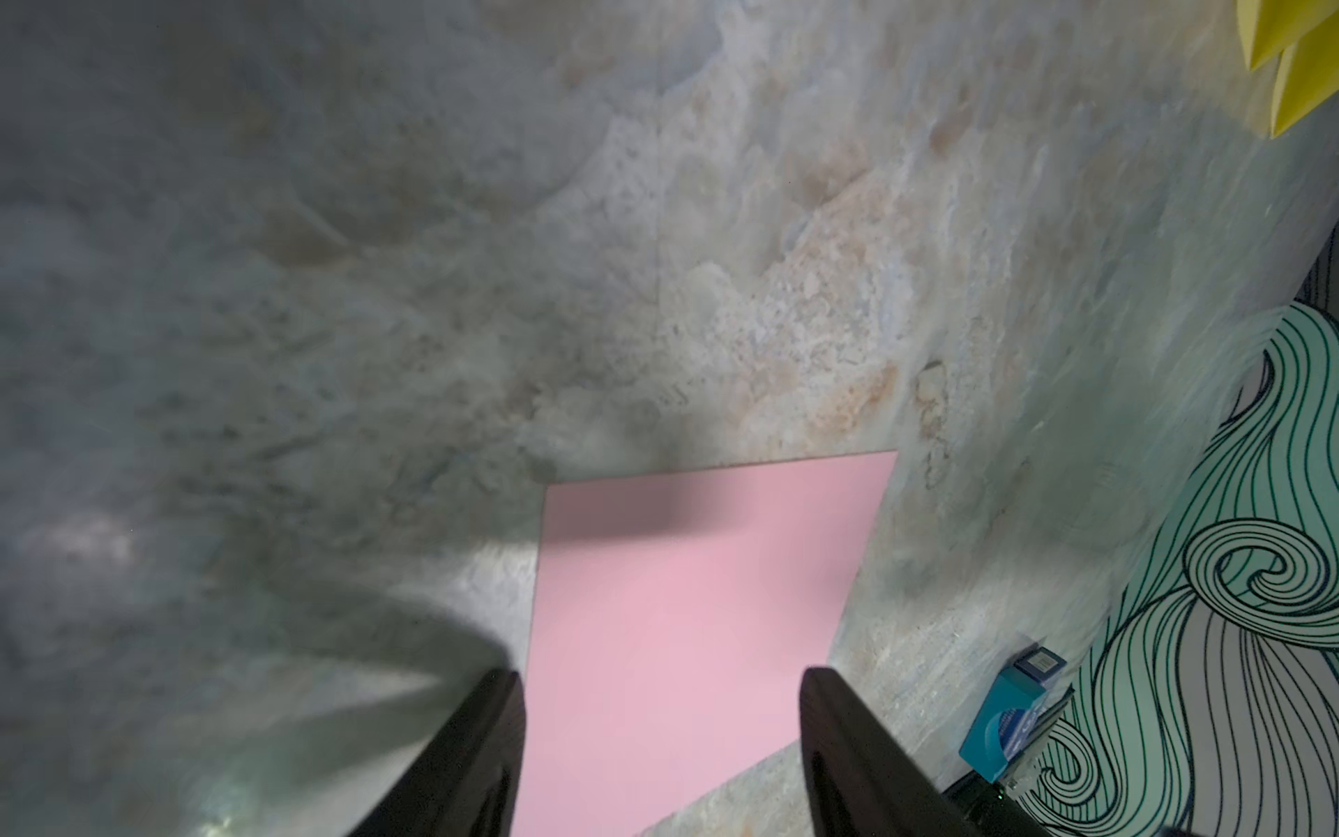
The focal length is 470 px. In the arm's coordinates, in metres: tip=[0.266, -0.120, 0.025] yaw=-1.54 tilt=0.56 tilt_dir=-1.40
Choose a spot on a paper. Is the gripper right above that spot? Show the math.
Paper: pixel (689, 602)
Where the gripper would land: (617, 625)
Error right in the image ≈ 0.021 m
Error up in the image ≈ -0.003 m
Image right, in the arm's axes = (cos(yaw), sin(yaw)) = (cos(-1.54), sin(-1.54)) = (0.031, -1.000)
Image up, in the arm's axes = (-sin(yaw), cos(yaw)) = (1.000, 0.031)
Move = error right * image right + error up * image up = 0.021 * (0.031, -1.000) + (-0.003) * (1.000, 0.031) = (-0.002, -0.021) m
Goal = tip + move = (0.266, -0.120) + (-0.002, -0.021) = (0.264, -0.141) m
Distance to move = sqrt((-0.002)^2 + (-0.021)^2) = 0.021 m
Lined up (within 0.02 m)? 0.021 >= 0.02, so no
